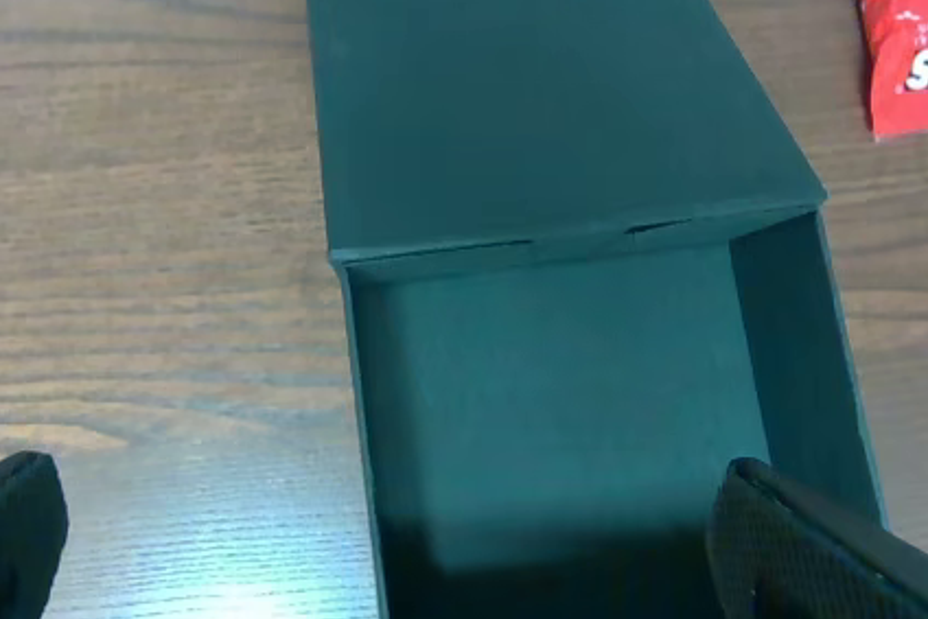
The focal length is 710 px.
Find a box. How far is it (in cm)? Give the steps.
Position in the image: (574, 191)
Opposite edges: (337, 269), (824, 196)
Apparent size = sqrt((824 - 337)^2 + (269 - 196)^2) = 492 px
Real size ≈ 19.8 cm
Depth = focal length * real size / apparent size = 710 * 19.8 / 492 = 28.6 cm
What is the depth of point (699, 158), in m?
0.300
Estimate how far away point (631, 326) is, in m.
0.355
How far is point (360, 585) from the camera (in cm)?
33.6
